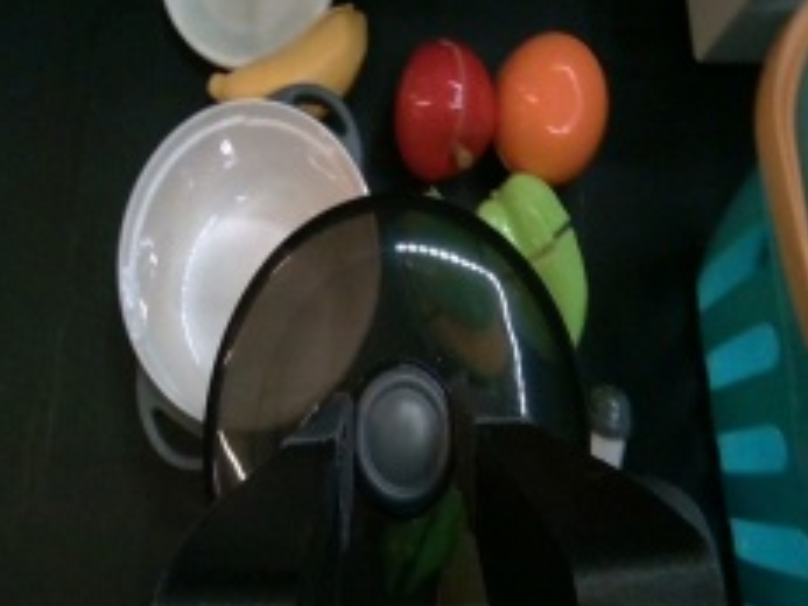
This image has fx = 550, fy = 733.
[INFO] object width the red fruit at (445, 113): 4.8 cm
